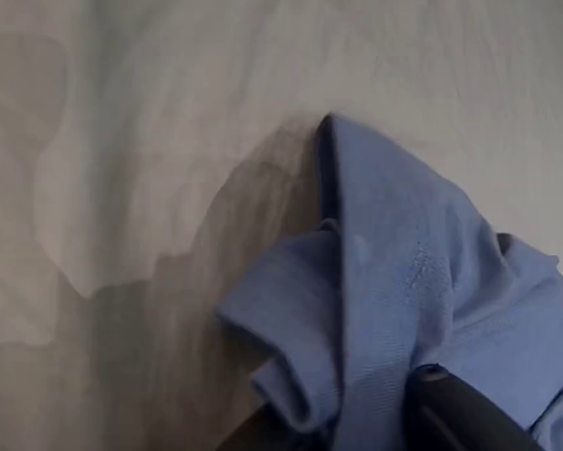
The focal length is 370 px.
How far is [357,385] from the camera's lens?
0.260 feet

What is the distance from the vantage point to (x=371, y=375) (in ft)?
0.27

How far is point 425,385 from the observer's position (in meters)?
0.08

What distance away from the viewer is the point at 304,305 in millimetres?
89

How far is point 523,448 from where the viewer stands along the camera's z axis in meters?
0.05

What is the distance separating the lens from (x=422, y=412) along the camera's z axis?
7.4cm

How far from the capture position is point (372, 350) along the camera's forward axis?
0.273 feet

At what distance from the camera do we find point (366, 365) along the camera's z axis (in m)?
0.08

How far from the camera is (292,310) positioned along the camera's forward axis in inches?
3.48
